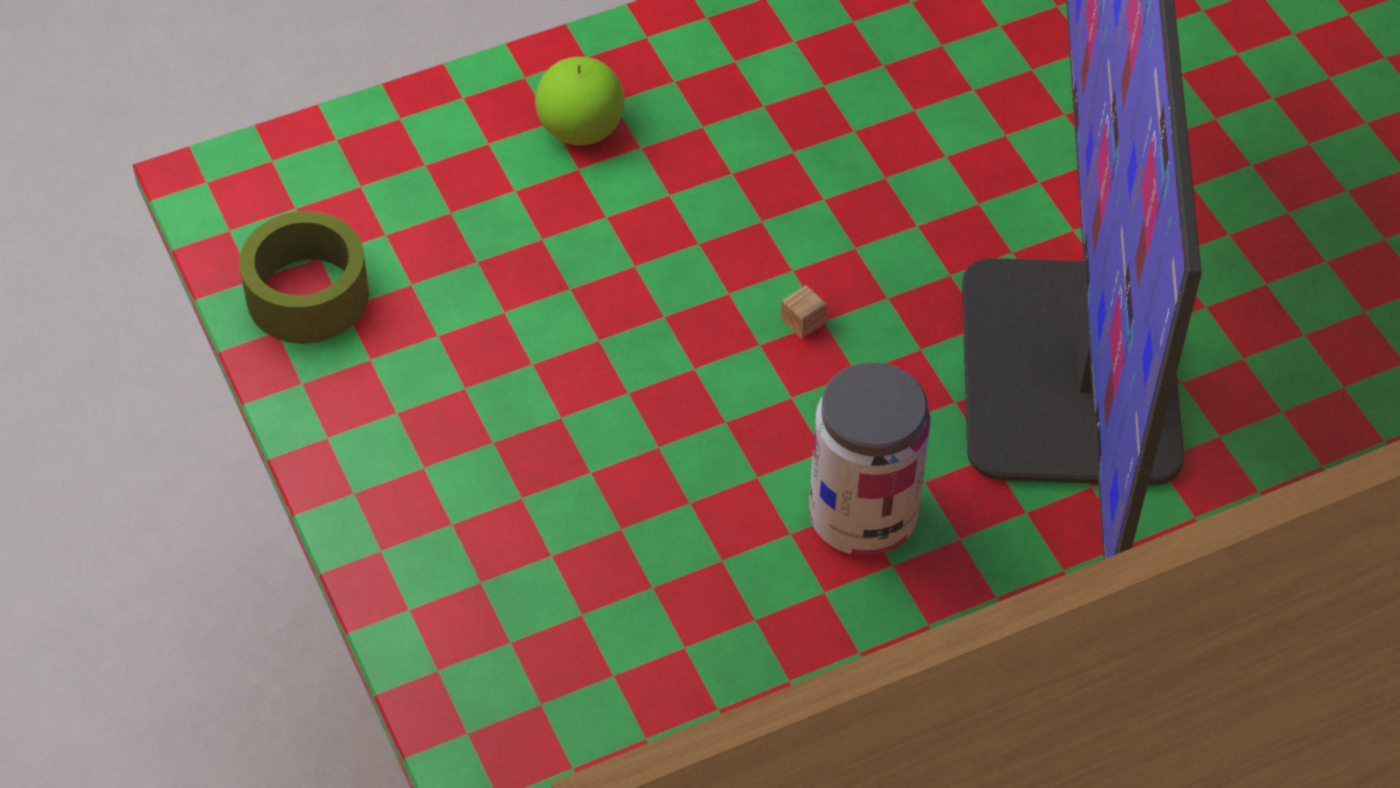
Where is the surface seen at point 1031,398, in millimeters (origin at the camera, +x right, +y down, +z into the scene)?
(264, 4, 2169)

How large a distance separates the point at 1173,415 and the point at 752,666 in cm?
40.6

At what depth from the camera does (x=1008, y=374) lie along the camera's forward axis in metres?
2.18

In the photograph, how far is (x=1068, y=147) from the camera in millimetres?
2342

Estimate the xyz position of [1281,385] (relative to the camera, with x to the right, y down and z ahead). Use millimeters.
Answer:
(468, -7, 2192)

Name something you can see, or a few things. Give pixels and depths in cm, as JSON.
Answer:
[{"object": "monitor", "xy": [1127, 287], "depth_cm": 186.3}]

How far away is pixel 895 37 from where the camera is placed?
241.7 centimetres

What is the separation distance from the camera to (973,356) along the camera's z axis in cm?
219.3

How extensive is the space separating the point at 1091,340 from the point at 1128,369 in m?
0.19

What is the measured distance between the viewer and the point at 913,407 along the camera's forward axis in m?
1.99

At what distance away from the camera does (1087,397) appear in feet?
7.12

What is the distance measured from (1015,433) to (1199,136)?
0.37 metres

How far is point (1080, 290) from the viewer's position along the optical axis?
2235 mm

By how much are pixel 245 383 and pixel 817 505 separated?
18.74 inches

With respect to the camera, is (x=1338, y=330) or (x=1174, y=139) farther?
(x=1338, y=330)

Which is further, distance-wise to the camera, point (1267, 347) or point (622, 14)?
point (622, 14)

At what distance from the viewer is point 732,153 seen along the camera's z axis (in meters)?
2.33

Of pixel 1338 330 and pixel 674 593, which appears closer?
pixel 674 593
